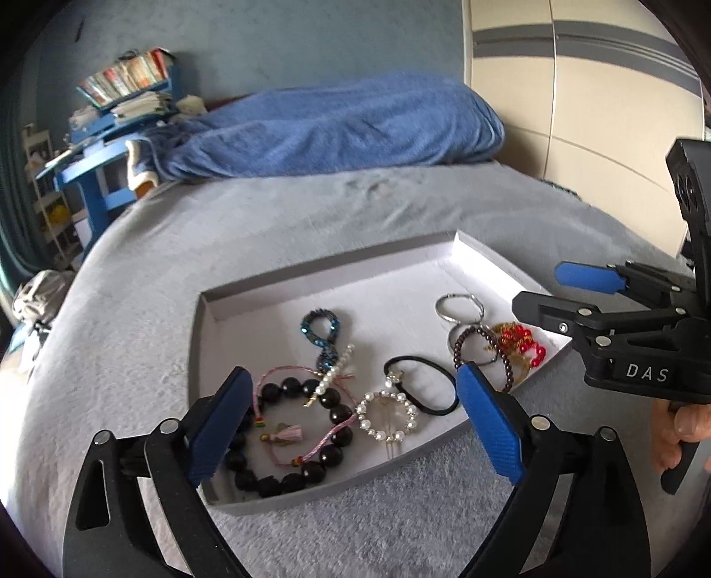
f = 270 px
How far does the pearl hair clip seen at (385, 416) lie from the point of view of this shot, in centimeters? No need to be exact.
~17 centimeters
distance from the shallow white tray seen at (311, 285) to the blue blanket seen at (337, 129), in centimeters? No need to be exact.
~74 centimeters
How much farther than the spot at pixel (358, 438) is the shallow white tray seen at (311, 285) from the camera, in centimeters? No need to be exact.
~11 centimeters
State how much farther from the camera the blue blanket seen at (337, 129) is than the spot at pixel (459, 409). Answer in centimeters. No need to be exact.
~62 centimeters
Where along the depth axis is the spot at pixel (534, 127), counting from the camera, in centimeters? No need to be exact.
~110 centimeters
In the actual world, the spot at pixel (495, 250) is how far from the pearl hair clip seen at (385, 416), in centimeters? No need to be exact.
~30 centimeters
